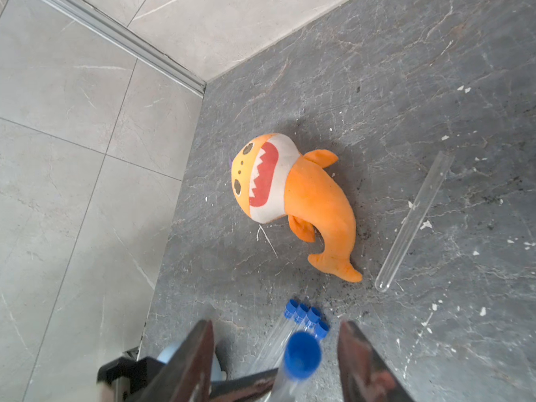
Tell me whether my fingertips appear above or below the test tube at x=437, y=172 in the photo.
Below.
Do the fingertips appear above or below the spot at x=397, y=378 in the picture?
Above.
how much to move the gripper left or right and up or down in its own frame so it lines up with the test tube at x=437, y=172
Right: 6.5 inches, down: 1.1 inches.
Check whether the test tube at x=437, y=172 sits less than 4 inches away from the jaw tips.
No.
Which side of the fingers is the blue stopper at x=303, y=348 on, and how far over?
Right: 0.4 inches.
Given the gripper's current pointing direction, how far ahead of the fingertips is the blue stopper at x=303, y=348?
0.3 inches.
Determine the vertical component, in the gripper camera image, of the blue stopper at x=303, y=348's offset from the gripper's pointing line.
Down: 0.9 inches.
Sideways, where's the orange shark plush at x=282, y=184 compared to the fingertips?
Right: 0.1 inches.
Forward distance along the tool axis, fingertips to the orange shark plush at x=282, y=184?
9.1 inches.
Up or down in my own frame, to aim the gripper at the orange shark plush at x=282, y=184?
Down.
